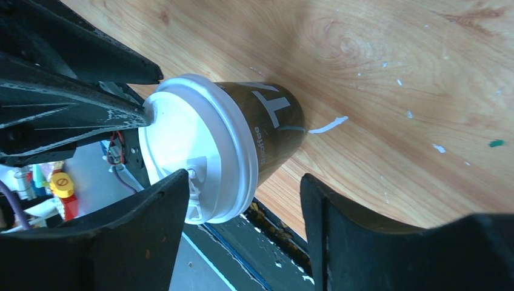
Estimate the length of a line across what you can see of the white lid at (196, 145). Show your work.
True size ≈ 8.2 cm
Edge pixels: (177, 78), (219, 223)
Apparent size = sqrt((219 - 177)^2 + (223 - 78)^2) = 151 px
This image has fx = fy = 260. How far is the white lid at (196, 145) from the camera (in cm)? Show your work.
Distance from the camera = focal length * true size / apparent size = 260 * 8.2 / 151 = 14.1 cm
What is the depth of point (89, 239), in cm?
6.2
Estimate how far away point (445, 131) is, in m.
0.151
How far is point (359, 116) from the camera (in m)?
0.180
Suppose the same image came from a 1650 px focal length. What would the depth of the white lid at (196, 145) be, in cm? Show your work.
Distance from the camera = focal length * true size / apparent size = 1650 * 8.2 / 151 = 89.6 cm
